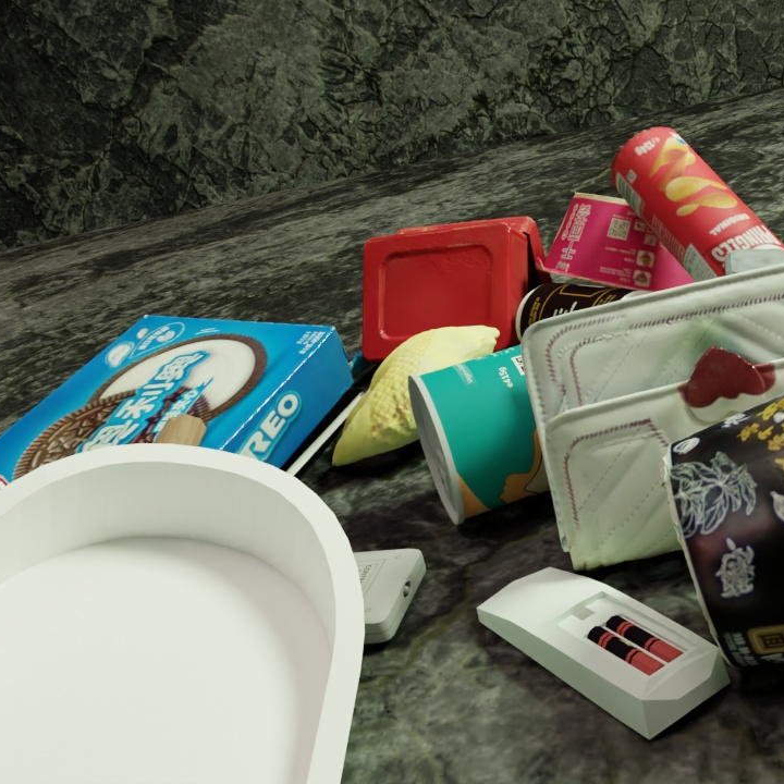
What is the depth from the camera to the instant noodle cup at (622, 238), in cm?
92.0
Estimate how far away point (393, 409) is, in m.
0.758
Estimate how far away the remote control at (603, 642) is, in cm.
48.0
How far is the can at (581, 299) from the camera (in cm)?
84.7
